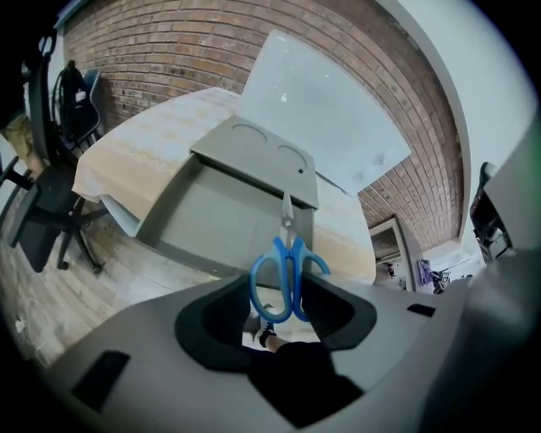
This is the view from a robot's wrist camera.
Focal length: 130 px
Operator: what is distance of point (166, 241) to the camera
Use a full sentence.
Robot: From the lens, point (166, 241) is about 13.6 cm away.
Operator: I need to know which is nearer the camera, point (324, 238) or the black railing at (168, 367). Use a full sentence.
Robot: There isn't a black railing in this view.
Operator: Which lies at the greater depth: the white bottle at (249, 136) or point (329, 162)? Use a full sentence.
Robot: I don't see a white bottle.
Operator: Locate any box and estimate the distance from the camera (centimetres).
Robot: (211, 215), 18.0 cm
